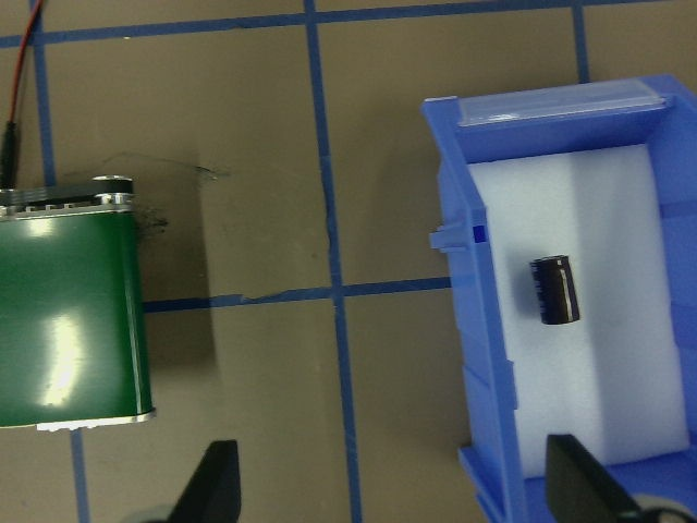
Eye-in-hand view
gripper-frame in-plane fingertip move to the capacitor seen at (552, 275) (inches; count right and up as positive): [5.7, 1.0]
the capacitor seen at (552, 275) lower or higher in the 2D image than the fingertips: higher
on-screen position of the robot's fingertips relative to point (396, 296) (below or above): below
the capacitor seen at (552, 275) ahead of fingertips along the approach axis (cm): 23.4
